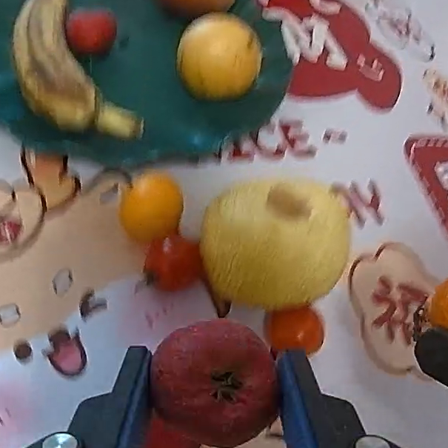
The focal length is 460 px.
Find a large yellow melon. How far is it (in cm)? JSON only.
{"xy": [275, 243], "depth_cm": 19.3}
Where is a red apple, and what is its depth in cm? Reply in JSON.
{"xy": [215, 383], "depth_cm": 10.5}
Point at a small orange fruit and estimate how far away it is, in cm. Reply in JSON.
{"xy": [150, 206], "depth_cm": 22.3}
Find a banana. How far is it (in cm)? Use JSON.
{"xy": [52, 64], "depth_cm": 23.7}
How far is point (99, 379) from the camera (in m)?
0.203
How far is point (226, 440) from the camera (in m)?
0.108
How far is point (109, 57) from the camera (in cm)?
29.0
